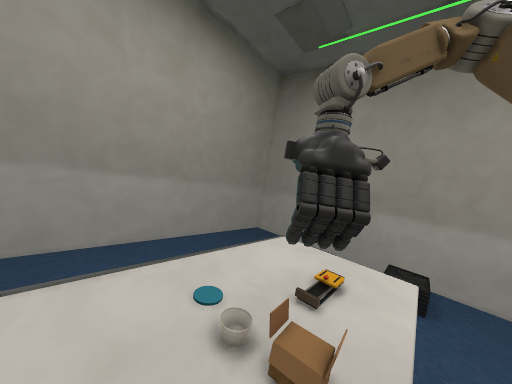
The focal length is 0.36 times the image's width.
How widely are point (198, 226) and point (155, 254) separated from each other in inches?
48.23

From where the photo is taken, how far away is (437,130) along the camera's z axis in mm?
3209

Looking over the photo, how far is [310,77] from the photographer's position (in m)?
4.725

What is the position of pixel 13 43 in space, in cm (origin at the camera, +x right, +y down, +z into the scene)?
(-245.1, -150.1, 200.4)

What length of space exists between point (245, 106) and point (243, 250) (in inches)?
155.06

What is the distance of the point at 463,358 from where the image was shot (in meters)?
1.820

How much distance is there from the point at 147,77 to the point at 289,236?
3.557 meters

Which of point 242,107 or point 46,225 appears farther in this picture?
point 242,107

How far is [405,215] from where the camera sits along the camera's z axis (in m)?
3.413

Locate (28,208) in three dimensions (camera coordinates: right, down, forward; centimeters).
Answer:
(-259.9, 18.8, 226.5)

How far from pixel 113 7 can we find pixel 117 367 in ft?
12.325

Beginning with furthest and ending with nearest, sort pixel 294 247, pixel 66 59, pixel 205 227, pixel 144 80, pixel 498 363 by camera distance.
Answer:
1. pixel 205 227
2. pixel 144 80
3. pixel 66 59
4. pixel 498 363
5. pixel 294 247

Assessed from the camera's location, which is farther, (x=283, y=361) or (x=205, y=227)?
(x=205, y=227)

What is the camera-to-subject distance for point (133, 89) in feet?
9.281

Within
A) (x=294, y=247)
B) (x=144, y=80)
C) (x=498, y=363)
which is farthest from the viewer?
(x=144, y=80)

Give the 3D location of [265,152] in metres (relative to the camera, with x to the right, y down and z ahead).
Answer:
(0.252, -1.046, 5.252)

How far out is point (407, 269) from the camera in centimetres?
335.5

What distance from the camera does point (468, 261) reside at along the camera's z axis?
2908mm

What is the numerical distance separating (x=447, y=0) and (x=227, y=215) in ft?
16.073

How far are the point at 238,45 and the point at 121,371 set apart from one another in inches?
194.95

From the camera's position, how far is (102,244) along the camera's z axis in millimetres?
2858

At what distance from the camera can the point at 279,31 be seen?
370.7cm

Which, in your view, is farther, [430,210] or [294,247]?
[430,210]
